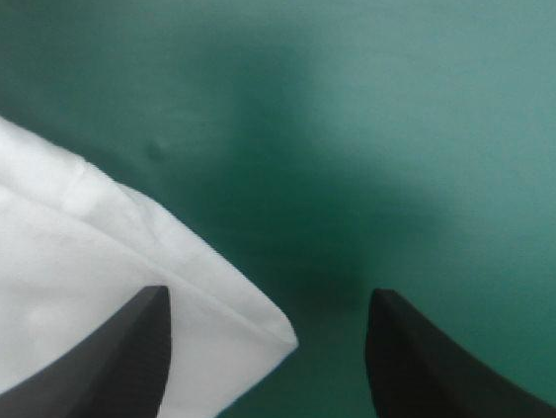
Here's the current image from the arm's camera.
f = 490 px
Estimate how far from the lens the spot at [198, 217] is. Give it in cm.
13 cm
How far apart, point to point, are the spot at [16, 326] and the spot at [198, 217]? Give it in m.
0.05 m
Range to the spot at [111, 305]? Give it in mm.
125 mm
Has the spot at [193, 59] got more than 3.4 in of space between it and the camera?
yes
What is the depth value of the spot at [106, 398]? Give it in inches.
3 in
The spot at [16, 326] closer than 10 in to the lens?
yes
